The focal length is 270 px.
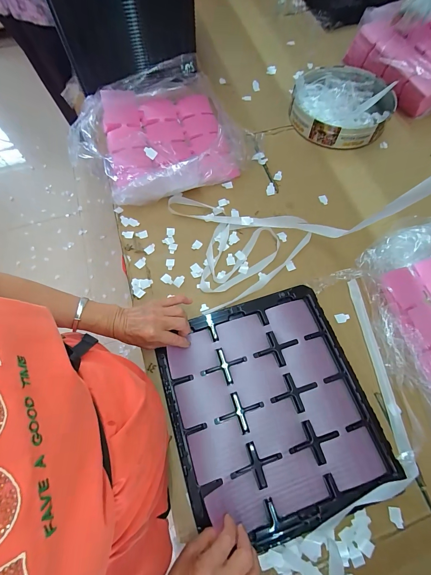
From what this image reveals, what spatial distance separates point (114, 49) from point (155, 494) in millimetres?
1141

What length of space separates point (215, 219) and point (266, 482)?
0.52m

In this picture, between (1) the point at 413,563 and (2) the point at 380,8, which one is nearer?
(1) the point at 413,563

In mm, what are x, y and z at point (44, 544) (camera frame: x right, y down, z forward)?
(-87, 131, 137)

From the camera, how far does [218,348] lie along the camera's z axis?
1.670 feet

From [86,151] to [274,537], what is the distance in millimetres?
876

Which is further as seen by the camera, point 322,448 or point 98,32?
point 98,32

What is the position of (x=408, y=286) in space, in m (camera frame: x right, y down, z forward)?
(0.392, -0.001, 0.545)

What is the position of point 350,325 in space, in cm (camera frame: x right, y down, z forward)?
(27.1, 7.6, 53.7)

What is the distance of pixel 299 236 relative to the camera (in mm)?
614

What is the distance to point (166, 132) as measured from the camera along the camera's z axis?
0.75 meters

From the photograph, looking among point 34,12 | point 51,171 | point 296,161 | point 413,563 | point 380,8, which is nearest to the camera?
point 413,563

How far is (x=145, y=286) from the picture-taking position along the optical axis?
56.9cm

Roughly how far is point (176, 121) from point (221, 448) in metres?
0.82

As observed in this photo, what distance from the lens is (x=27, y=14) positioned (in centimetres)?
108.9

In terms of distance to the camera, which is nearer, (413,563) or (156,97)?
(413,563)

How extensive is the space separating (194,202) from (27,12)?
4.046ft

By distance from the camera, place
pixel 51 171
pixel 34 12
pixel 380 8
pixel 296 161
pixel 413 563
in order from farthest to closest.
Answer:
pixel 51 171 > pixel 34 12 > pixel 380 8 > pixel 296 161 > pixel 413 563

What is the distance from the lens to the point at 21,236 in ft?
5.08

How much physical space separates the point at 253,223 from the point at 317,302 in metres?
0.22

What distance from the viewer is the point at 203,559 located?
33.4 centimetres

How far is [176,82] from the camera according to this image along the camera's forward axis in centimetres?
74.4

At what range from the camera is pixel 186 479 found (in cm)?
42.6
